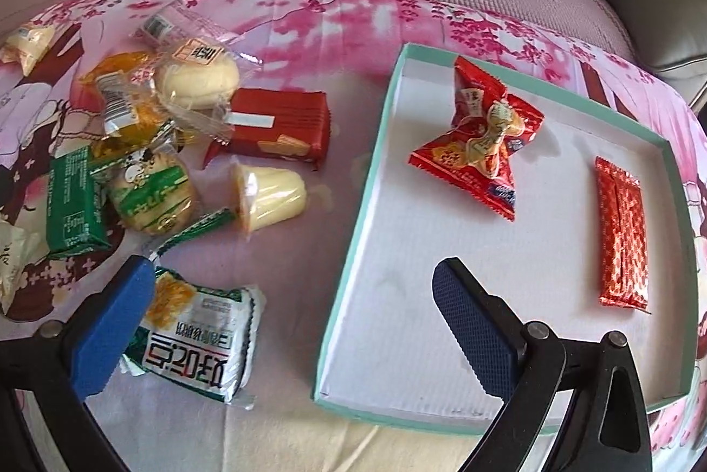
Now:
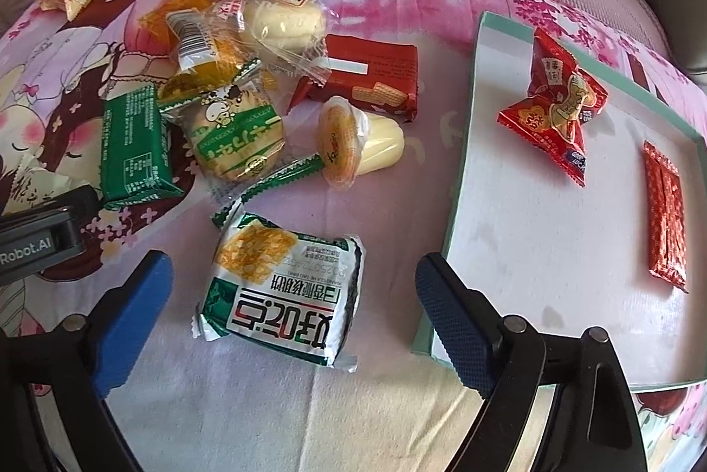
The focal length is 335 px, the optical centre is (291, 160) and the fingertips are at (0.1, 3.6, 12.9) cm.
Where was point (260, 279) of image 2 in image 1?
[167, 325]
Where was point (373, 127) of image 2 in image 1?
[274, 182]
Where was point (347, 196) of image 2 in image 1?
[254, 247]
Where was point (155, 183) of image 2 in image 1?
[87, 239]
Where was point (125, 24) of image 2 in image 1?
[72, 81]
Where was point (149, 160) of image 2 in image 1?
[82, 218]
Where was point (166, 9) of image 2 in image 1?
[98, 71]
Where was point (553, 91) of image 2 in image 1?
[474, 124]
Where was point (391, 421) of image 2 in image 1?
[301, 454]
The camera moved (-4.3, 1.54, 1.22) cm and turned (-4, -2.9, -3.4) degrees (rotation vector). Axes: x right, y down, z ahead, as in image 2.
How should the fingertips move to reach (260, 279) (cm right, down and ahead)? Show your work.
Match in image 1: (167, 325)
Lens distortion: too large to triangulate
Depth ≈ 13.3 cm
Right of the camera ≈ -1.3 cm
Down from the camera ≈ 4.9 cm
Offset = (right, down, depth) - fingertips = (-1.3, 4.9, 13.3) - (0.1, 3.6, 12.9) = (-1.4, 1.3, 0.4) cm
Between the fingers? maybe
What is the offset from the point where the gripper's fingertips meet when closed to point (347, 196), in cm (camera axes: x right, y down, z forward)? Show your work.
Match in image 1: (254, 247)
Lens distortion: small
Corrected for the turn = (254, 247) rotated by (4, 2.9, 3.4) degrees = (267, 220)
Shift in x = 267 - 347 = -80 px
Pixels from centre = 267 - 291 = -24 px
Depth = (focal length · move right - pixels from centre · move ahead) / shift = (335 · (-4.3) - (-24) · 1.22) / (-80) = (-1440.5 - (-29.28)) / (-80) = -1411.22 / (-80) = 17.6 cm
Right of the camera = (x - centre x) · depth / focal length = (347 - 291) · 17.6 / 335 = 2.9 cm
Down from the camera = (y - centre y) · depth / focal length = (196 - 160) · 17.6 / 335 = 1.9 cm
Offset = (right, down, depth) - fingertips = (2.9, 1.9, 17.6) - (0.1, 3.6, 12.9) = (2.8, -1.7, 4.7) cm
Between the fingers? no
